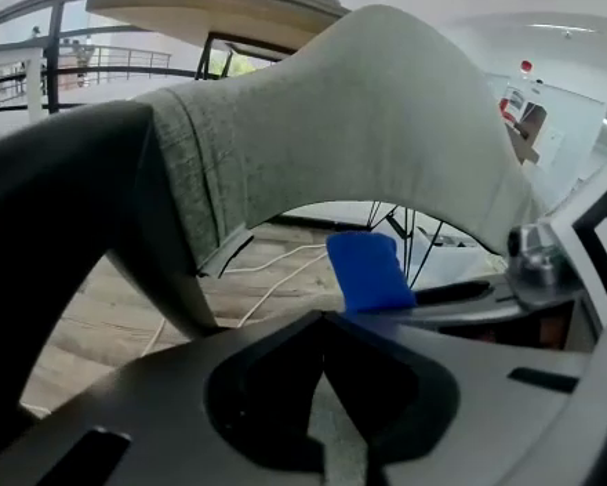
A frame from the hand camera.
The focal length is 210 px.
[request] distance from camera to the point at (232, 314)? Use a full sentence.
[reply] Measured from the camera, the point at (232, 314) is 65.1 centimeters away.
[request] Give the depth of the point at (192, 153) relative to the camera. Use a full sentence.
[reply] From where the picture was taken, the point at (192, 153) is about 7.8 centimeters away.
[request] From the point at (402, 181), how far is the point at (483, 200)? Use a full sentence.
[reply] Between the point at (402, 181) and the point at (483, 200), the distance is 14.6 centimeters.
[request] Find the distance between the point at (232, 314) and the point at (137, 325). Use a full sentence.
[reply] The point at (137, 325) lies at a distance from the point at (232, 314) of about 29.0 centimeters.
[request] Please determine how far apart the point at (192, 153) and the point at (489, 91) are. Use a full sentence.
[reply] The distance separating the point at (192, 153) and the point at (489, 91) is roughly 39.3 centimeters.
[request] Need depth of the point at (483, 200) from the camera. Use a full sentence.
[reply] The image puts the point at (483, 200) at a depth of 25.9 centimeters.
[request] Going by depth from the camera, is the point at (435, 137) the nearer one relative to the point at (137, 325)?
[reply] yes
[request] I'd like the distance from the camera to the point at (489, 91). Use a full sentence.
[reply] The point at (489, 91) appears at a camera distance of 19.4 centimeters.
